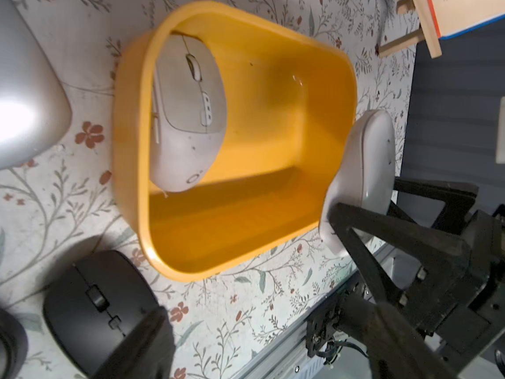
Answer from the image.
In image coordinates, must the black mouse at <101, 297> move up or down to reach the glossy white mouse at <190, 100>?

up

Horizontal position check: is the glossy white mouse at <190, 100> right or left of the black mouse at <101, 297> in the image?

right

